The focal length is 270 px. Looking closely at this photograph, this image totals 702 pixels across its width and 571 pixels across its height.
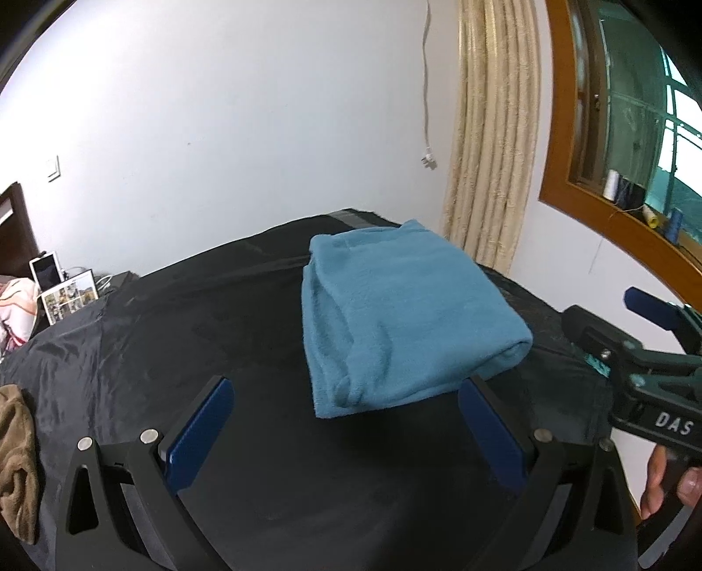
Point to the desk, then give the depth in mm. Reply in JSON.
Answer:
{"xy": [211, 334], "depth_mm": 320}

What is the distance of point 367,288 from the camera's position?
321 mm

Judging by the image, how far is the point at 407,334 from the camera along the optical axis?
26.9cm

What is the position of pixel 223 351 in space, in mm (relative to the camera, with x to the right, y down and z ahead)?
(-145, 63, 297)

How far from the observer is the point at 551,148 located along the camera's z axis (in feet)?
2.102

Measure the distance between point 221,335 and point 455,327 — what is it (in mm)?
280

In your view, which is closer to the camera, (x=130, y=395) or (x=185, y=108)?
(x=130, y=395)

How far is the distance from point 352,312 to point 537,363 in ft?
0.787

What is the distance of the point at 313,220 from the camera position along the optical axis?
61.5 cm

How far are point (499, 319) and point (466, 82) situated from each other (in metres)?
1.063

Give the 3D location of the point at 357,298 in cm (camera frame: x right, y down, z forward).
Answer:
(1.5, 0.0, 30.8)

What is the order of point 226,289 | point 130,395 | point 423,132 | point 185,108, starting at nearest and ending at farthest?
1. point 130,395
2. point 226,289
3. point 185,108
4. point 423,132

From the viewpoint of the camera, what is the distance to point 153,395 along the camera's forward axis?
238mm

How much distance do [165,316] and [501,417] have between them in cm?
42.5

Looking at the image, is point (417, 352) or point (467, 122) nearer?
point (417, 352)

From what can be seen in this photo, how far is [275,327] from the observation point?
33.1 centimetres

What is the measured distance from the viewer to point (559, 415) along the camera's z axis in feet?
0.675

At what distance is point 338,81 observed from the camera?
0.733 metres
